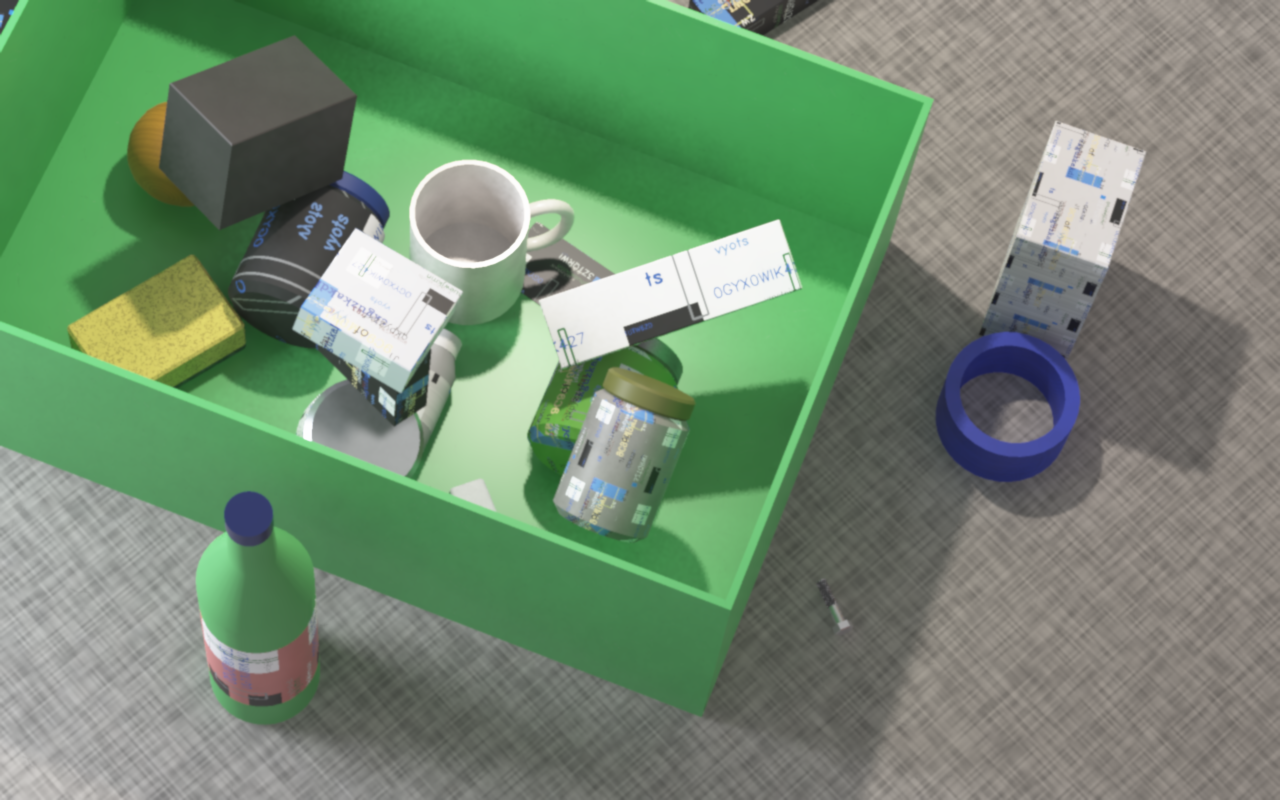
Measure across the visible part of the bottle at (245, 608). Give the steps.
Physical size ≈ 7.3 cm
Edge pixels: (200, 614), (315, 600)
Size in pixels = √((315 − 200)² + (614 − 600)²) = 116 px
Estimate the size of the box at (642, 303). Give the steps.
Physical size ≈ 17.4 cm
Edge pixels: (550, 334), (790, 254)
Size in pixels = √((790 − 550)² + (334 − 254)²) = 253 px
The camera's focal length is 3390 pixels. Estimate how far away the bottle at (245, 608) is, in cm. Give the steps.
Depth = focal length × physical size / size in pixels = 3390 × 7.3 / 116 = 213.3 cm
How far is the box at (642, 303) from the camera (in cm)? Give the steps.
Depth = focal length × physical size / size in pixels = 3390 × 17.4 / 253 = 233.1 cm
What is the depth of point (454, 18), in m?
2.45
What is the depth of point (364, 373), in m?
2.31
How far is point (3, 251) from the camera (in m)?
2.46
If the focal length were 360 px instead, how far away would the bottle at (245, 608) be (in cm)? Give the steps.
Depth = focal length × physical size / size in pixels = 360 × 7.3 / 116 = 22.7 cm
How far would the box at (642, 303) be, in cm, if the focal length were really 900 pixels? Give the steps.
Depth = focal length × physical size / size in pixels = 900 × 17.4 / 253 = 61.9 cm
